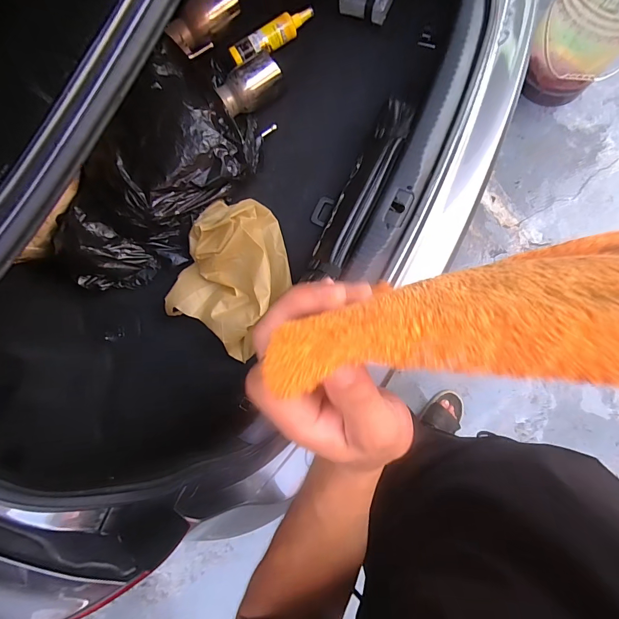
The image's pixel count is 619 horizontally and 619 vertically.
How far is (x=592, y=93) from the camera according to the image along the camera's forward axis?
1268 mm

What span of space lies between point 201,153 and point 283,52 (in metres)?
0.384

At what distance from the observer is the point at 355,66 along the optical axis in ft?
2.920

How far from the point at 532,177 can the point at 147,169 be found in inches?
48.93

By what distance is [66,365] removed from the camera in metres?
0.832

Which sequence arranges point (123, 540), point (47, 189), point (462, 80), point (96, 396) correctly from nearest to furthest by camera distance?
1. point (47, 189)
2. point (123, 540)
3. point (462, 80)
4. point (96, 396)

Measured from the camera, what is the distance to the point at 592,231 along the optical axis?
1254mm

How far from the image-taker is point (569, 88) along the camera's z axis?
1.176 m

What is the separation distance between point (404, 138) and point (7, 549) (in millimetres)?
817

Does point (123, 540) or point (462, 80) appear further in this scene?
point (462, 80)

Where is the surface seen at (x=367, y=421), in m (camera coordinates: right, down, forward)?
(0.029, 0.056, 0.180)

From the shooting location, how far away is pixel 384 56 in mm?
884

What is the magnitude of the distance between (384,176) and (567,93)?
98.3 cm

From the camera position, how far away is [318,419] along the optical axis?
190 millimetres

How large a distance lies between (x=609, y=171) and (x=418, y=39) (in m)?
0.877

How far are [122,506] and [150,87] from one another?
2.439 ft

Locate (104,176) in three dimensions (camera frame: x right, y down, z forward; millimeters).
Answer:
(-438, -285, 769)

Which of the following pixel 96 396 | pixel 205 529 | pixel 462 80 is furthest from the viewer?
pixel 96 396

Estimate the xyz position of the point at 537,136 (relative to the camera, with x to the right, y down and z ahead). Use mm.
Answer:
(811, -616, 1278)

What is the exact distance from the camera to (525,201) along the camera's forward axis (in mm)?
1262

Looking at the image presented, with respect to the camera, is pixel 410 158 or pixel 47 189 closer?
pixel 47 189

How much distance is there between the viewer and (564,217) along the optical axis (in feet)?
4.094

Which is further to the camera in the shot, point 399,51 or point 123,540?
point 399,51
